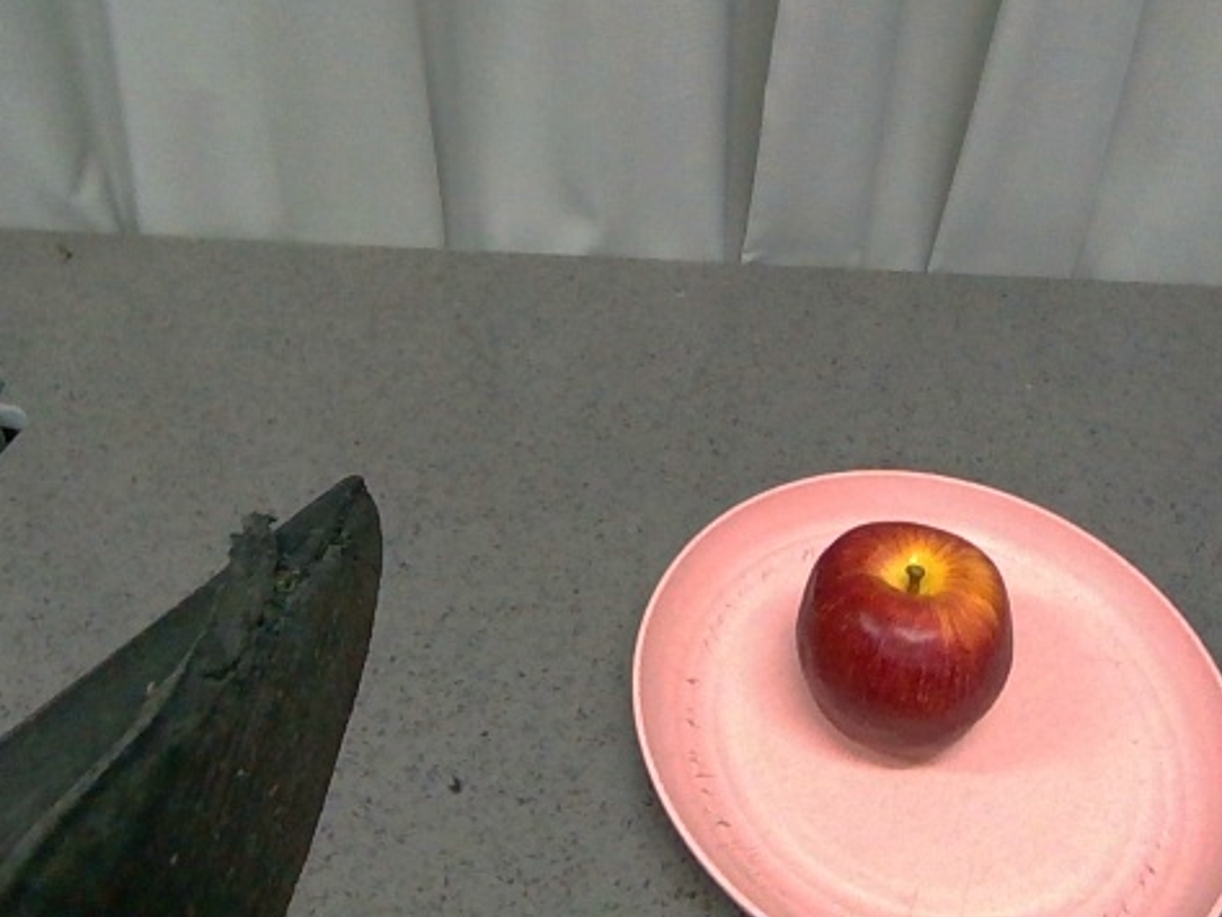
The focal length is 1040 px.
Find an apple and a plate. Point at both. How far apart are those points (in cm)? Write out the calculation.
Apple: pixel (905, 636), depth ≈ 34.9 cm
Plate: pixel (1094, 776), depth ≈ 38.4 cm
Difference across the image ≈ 10.1 cm
Depth difference = 38.4 - 34.9 = 3.5 cm
Total distance = √(difference across the image² + depth difference²) = √(10.1² + 3.5²) = 10.7 cm
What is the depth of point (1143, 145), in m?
0.669
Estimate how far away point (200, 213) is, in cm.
69.4
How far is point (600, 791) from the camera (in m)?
0.375
